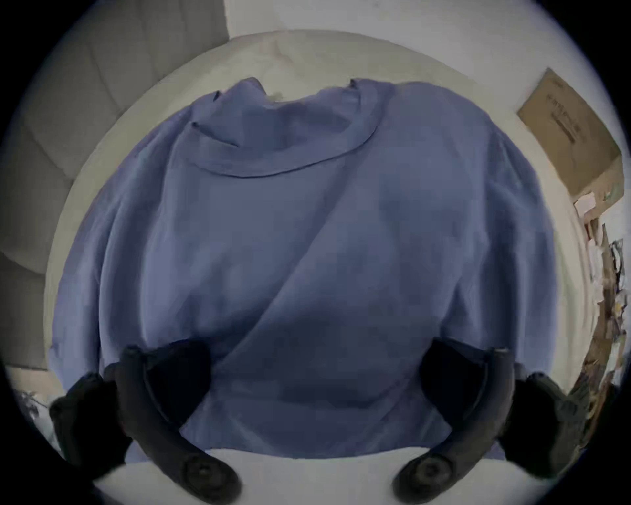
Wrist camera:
estimated 3D distance, the point at column 449, row 189 to the point at column 468, row 239 - 3.4 centimeters
camera-to-point at column 244, row 237 distance - 8.8 centimeters
direct distance the point at column 241, row 213–the point at column 448, row 234 - 11.3 centimeters
measured depth of the point at column 473, row 248 - 8.5 centimeters
depth reading for the point at column 468, row 239 - 8.6 centimeters
depth to the point at column 241, row 213 - 9.1 centimeters
